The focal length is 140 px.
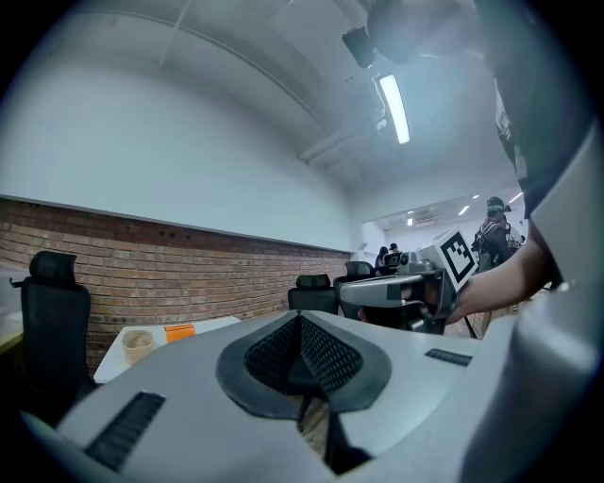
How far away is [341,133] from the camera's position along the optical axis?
1602 mm

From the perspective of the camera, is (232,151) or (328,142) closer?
(232,151)

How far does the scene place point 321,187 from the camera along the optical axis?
7.575 ft

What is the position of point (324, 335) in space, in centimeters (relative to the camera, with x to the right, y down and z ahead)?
(1.5, 5.8, 7.9)

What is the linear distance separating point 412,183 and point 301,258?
2804 mm

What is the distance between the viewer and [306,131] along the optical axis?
182.4cm

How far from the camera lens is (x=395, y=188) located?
102.42 inches

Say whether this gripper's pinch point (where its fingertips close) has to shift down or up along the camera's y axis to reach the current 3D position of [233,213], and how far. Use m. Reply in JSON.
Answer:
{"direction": "up", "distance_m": 0.287}

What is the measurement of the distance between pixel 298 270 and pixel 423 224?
5217 mm

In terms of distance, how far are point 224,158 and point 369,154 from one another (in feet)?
8.337

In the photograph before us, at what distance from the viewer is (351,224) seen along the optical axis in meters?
3.097

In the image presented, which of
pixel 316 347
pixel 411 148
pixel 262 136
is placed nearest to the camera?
pixel 316 347

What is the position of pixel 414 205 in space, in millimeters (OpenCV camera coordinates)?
(2284, -753, 2343)

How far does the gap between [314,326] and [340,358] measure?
2.7 centimetres

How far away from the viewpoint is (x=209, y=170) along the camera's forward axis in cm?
92.9

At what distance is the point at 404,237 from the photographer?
4597 millimetres

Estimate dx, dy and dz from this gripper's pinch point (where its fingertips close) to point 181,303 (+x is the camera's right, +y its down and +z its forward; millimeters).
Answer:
(-823, 364, 655)

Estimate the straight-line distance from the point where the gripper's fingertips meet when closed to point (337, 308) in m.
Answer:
1.262

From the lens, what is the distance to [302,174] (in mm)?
1931

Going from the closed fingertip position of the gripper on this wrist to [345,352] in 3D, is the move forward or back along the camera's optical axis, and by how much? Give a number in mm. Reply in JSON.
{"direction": "back", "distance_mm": 47}

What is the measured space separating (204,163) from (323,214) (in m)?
1.697

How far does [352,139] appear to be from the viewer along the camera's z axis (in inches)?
64.93

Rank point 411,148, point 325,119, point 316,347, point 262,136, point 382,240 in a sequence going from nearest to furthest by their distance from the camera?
point 316,347
point 262,136
point 325,119
point 411,148
point 382,240

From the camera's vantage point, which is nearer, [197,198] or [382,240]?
[197,198]

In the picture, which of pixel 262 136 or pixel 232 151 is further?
pixel 262 136

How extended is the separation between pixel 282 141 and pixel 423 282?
7.168ft

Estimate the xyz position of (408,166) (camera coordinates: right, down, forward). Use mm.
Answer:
(2350, -1669, 2443)
